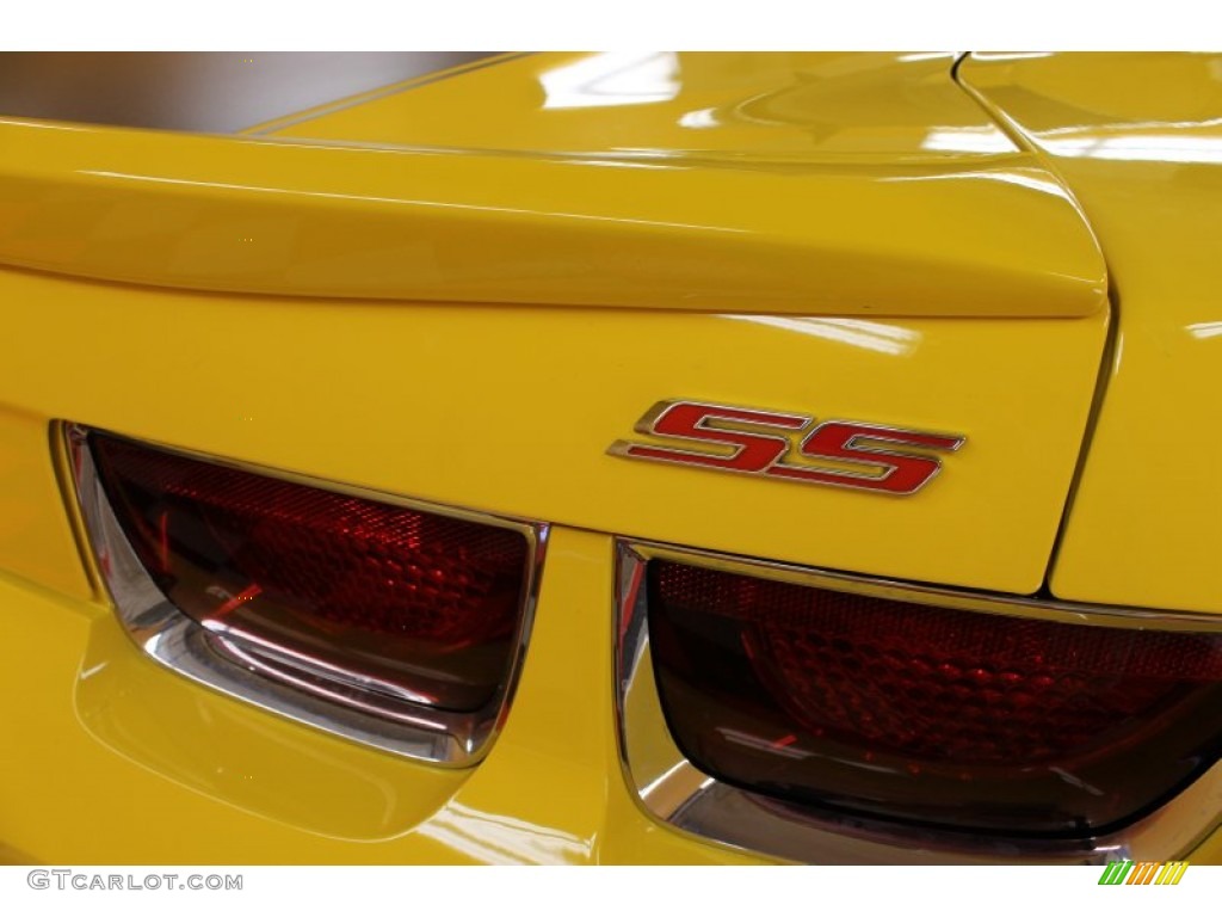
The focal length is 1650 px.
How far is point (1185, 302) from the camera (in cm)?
61.5
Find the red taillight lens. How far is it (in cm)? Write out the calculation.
Pixel: (323, 579)
Edges: (100, 480), (514, 646)
Span in pixels = √((514 - 100)² + (646 - 480)²) = 446 px
Physical span ≈ 20.8 cm
Depth = focal length × physical span / span in pixels = 1650 × 20.8 / 446 = 77.0 cm
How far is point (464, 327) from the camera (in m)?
0.67
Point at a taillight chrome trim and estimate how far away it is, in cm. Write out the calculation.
Pixel: (244, 668)
Edges: (86, 540), (507, 712)
Span in pixels = √((507 - 86)² + (712 - 540)²) = 455 px
Physical span ≈ 21.7 cm
Depth = focal length × physical span / span in pixels = 1650 × 21.7 / 455 = 78.7 cm
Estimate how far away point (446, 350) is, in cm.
66.8
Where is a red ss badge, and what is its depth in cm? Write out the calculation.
Pixel: (776, 448)
Edges: (612, 443), (939, 462)
Span in pixels = √((939 - 612)² + (462 - 443)²) = 328 px
Physical span ≈ 12.6 cm
Depth = focal length × physical span / span in pixels = 1650 × 12.6 / 328 = 63.4 cm
